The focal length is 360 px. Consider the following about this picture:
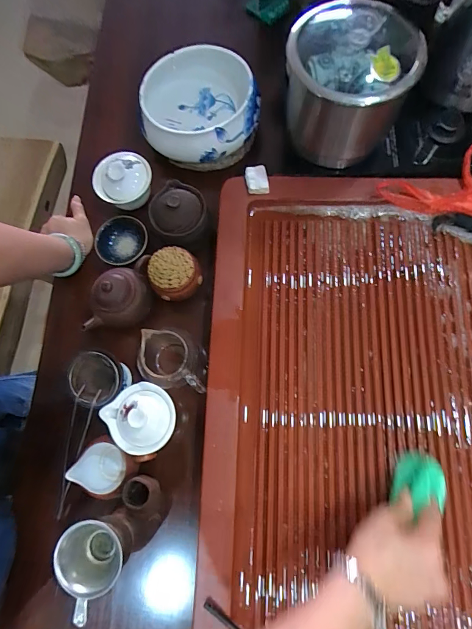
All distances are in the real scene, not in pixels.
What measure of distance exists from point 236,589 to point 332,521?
13.9 cm

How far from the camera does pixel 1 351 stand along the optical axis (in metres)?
0.95

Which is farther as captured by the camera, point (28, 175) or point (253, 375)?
point (28, 175)

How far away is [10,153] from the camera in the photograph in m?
0.98

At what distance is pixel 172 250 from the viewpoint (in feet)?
1.69

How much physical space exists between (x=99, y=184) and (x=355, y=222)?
15.89 inches

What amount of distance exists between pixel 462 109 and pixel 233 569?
29.89 inches

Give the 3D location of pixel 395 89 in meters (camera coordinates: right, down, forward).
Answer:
(0.195, -0.275, 0.443)

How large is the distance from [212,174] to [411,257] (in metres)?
0.36

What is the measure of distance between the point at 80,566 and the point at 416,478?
38.6 centimetres

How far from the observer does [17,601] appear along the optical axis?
1.610 feet

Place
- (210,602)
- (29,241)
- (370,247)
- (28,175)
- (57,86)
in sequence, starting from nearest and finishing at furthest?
(210,602)
(29,241)
(370,247)
(28,175)
(57,86)

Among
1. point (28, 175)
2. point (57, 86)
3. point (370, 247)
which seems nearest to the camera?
point (370, 247)

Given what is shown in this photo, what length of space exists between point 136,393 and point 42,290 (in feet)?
3.62

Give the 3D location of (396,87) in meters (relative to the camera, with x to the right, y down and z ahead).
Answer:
(0.195, -0.277, 0.442)

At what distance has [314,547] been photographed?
0.45m

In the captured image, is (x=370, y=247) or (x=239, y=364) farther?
(x=370, y=247)

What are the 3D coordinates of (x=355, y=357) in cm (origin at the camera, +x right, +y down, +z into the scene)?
(16.5, 5.9, 50.1)

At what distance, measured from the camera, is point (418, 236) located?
0.55 metres

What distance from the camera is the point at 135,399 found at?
483 mm

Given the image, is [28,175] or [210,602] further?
[28,175]

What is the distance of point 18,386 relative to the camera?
2.126 ft

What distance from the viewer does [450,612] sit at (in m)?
0.42
